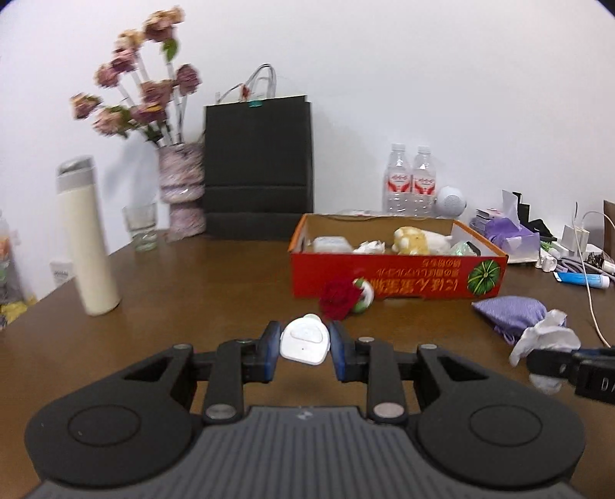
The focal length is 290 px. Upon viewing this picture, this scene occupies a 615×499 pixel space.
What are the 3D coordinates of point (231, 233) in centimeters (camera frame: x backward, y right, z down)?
(-66.6, -17.8, -5.7)

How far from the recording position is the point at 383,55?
572mm

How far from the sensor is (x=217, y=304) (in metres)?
0.388

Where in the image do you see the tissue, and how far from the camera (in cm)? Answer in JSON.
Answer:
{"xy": [546, 334], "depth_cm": 13.4}

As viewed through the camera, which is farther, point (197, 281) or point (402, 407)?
point (197, 281)

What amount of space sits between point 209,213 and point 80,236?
37.4 cm

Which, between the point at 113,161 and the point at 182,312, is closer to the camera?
the point at 182,312

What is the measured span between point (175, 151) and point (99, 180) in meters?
0.457

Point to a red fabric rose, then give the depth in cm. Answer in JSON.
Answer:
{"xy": [338, 298], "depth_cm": 34.2}

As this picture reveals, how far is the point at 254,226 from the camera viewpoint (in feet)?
2.144

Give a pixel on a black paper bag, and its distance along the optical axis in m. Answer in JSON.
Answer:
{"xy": [257, 169], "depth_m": 0.611}

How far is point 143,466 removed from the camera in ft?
0.122

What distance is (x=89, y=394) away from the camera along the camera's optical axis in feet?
0.168

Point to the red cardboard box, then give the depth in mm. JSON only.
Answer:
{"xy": [388, 278], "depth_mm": 377}

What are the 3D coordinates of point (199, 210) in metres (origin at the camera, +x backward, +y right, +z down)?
(-0.688, -0.272, -0.118)

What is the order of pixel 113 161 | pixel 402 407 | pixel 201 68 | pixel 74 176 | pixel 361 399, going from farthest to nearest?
pixel 113 161, pixel 201 68, pixel 74 176, pixel 361 399, pixel 402 407

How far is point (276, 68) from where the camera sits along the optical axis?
619mm

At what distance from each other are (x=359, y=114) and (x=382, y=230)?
30.9 cm

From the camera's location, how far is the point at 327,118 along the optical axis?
2.151 feet

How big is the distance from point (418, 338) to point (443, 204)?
44.1 centimetres

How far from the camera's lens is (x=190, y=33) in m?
0.590

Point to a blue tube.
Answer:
[582,279]
